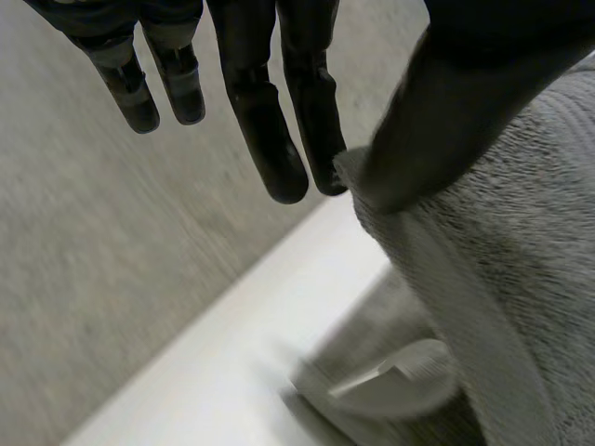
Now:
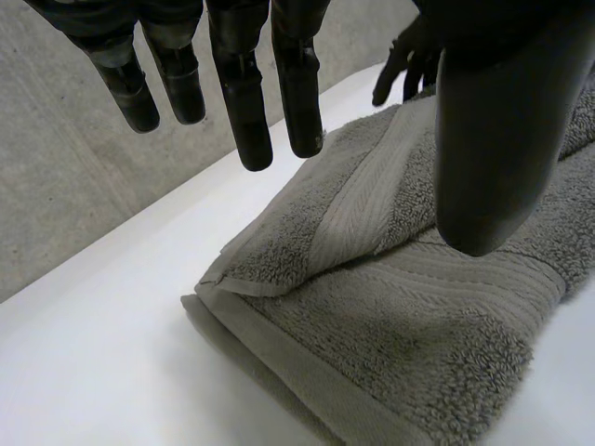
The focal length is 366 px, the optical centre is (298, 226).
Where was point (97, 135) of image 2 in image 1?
[200, 207]
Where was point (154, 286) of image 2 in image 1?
[275, 375]
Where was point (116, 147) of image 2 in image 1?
[218, 215]
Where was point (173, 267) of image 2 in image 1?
[291, 350]
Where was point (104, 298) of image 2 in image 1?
[225, 386]
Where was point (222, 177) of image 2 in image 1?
[323, 231]
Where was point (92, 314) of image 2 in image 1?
[216, 406]
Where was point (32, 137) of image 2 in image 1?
[146, 219]
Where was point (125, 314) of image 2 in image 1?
[250, 411]
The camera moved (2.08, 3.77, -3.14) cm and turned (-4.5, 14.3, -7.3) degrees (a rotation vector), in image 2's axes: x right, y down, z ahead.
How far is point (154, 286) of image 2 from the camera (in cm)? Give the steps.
In image 1: (275, 375)
Lens distortion: small
Corrected for the turn = (275, 375) rotated by (4.5, -14.3, 7.3) degrees = (164, 339)
Disparity in y = 339 - 286 = 53 px
Pixels from centre = 339 - 226 = 113 px
Depth = (focal length * move down - pixels from centre * move ahead) / disparity = (366 * 3.77 - 113 * (-3.14)) / 53 = (1379.82 - (-354.82)) / 53 = 1734.64 / 53 = 32.7 cm
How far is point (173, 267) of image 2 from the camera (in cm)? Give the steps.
In image 1: (291, 350)
Lens distortion: small
Corrected for the turn = (291, 350) rotated by (4.5, -14.3, 7.3) degrees = (184, 315)
Disparity in y = 315 - 267 = 48 px
Pixels from centre = 315 - 226 = 89 px
Depth = (focal length * move down - pixels from centre * move ahead) / disparity = (366 * 3.77 - 89 * (-3.14)) / 48 = (1379.82 - (-279.46)) / 48 = 1659.28 / 48 = 34.6 cm
